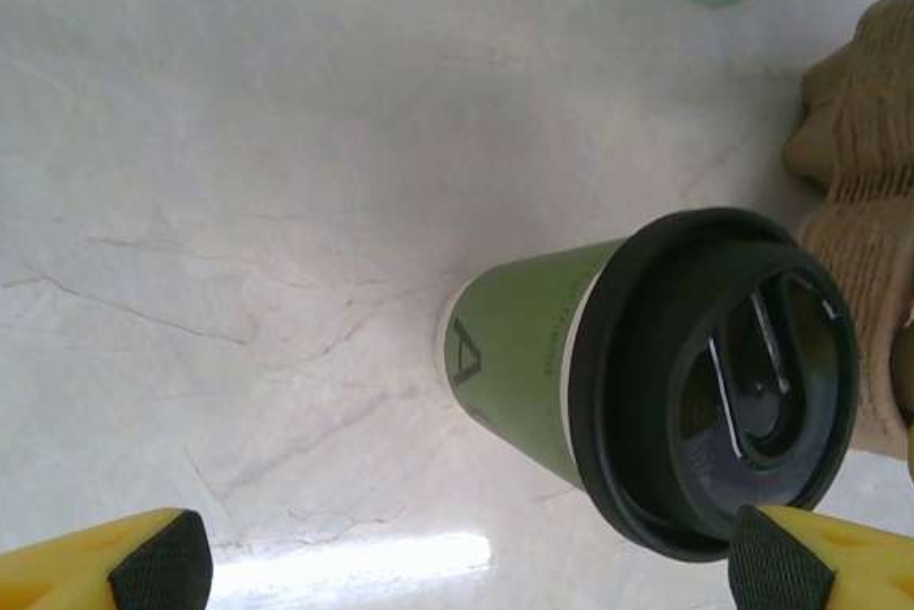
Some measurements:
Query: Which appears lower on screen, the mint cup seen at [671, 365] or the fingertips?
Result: the fingertips
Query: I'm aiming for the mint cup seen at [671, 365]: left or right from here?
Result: right
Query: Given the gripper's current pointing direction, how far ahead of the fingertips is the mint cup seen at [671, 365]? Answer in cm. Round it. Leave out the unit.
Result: 4
